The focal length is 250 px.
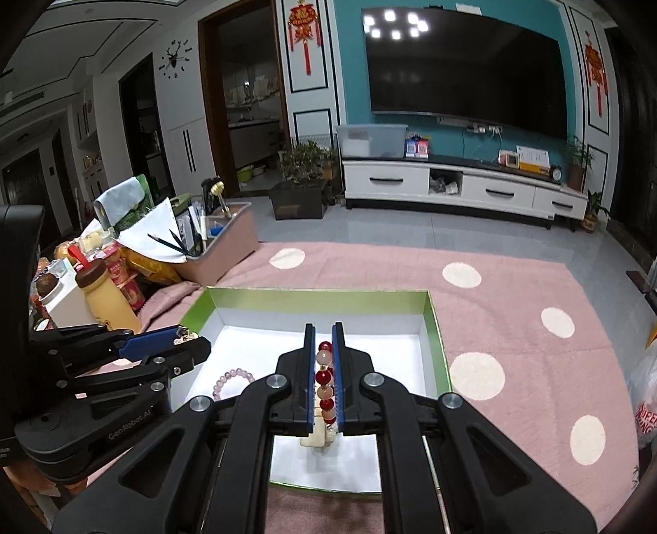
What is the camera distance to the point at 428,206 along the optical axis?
1.684 m

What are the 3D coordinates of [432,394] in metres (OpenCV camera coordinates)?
(0.099, 0.120, 0.203)

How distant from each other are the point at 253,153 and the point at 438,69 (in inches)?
100.95

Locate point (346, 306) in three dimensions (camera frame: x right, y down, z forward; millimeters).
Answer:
(21, 45, 286)

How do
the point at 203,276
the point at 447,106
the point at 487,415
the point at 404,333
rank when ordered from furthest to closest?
the point at 447,106
the point at 203,276
the point at 404,333
the point at 487,415

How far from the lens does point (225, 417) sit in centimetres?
6.3

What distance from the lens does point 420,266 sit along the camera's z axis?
0.429 m

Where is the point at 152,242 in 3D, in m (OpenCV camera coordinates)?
(-0.301, -0.042, 0.356)

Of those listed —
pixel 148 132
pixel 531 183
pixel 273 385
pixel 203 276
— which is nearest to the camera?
pixel 273 385

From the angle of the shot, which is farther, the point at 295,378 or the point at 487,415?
the point at 487,415

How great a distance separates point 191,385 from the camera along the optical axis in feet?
0.823

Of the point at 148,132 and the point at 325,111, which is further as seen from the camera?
the point at 148,132

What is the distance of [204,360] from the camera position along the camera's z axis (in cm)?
15.6

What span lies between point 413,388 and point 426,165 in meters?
1.595

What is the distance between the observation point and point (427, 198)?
1.623 meters

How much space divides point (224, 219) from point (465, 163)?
1.668m

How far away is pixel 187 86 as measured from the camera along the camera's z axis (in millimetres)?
1832

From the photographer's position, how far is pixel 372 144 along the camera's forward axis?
154.6cm

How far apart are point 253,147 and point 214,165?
0.957 meters

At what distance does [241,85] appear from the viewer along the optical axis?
3153 mm

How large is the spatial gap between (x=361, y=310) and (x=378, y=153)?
1.574 meters

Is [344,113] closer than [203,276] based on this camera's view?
No

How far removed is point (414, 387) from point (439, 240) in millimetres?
1315
